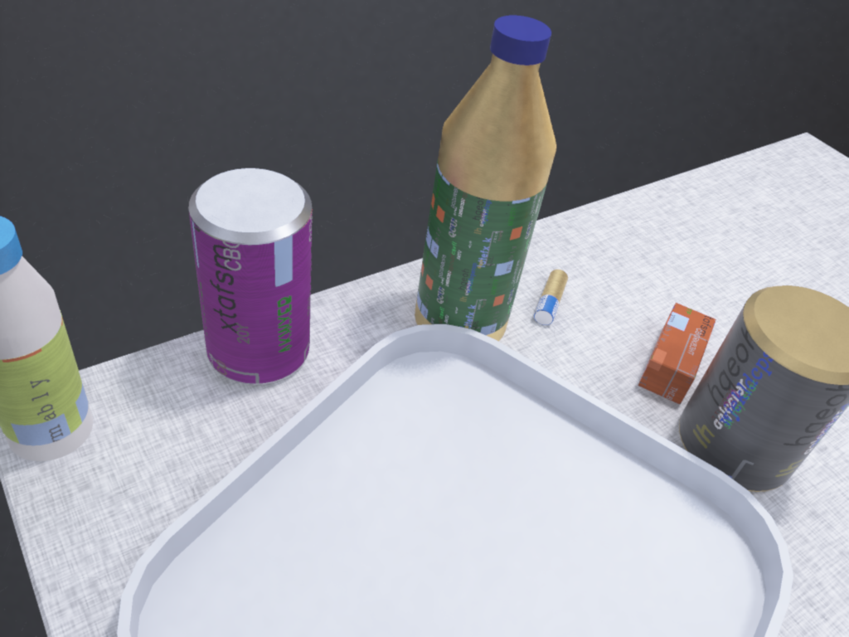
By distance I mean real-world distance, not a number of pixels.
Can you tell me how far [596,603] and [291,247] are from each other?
0.815 ft

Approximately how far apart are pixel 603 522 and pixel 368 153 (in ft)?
6.791

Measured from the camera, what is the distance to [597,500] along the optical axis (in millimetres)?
443

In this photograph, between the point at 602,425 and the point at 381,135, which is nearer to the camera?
the point at 602,425

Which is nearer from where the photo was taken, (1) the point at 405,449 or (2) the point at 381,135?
(1) the point at 405,449

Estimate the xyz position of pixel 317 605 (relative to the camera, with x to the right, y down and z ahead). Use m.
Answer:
(-0.053, 0.144, 0.380)

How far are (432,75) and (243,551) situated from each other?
2613 mm

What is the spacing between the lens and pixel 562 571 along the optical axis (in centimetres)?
40.9

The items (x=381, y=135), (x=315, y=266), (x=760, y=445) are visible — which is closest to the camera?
(x=760, y=445)

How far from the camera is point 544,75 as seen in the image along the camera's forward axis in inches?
114.56

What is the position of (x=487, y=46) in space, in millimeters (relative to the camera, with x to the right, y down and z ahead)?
(254, -1089, 3031)

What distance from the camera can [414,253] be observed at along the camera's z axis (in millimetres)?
2067

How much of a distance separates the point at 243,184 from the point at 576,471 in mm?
257

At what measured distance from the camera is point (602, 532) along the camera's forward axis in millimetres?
429

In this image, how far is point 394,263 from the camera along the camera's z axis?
6.654 feet

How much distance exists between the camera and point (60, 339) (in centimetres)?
38.4

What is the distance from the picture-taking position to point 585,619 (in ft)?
1.284

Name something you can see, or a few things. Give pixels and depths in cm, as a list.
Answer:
- battery [550, 297]: 54.8 cm
